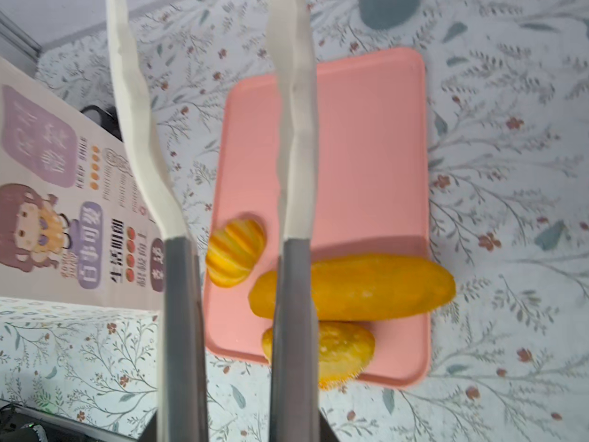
Estimate the real-world distance between the point at (442, 135) and the point at (423, 17).
Straight line: 16.1 centimeters.
Does the point at (434, 428) fall at a range of less than 44 centimeters from the camera? (Y/N)
Y
Could you tell me how far apart the point at (560, 411) and the point at (35, 299) really are?
About 47.3 centimeters.
Determine whether the point at (560, 411) or the point at (442, 135) is closer to the camera.
The point at (560, 411) is closer.
